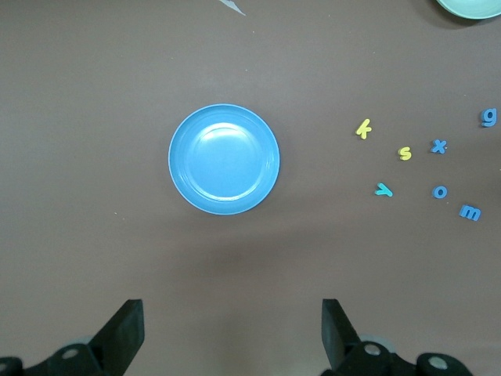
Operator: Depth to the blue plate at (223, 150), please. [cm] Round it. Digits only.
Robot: 56
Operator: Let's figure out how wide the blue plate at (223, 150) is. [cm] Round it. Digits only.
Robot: 20
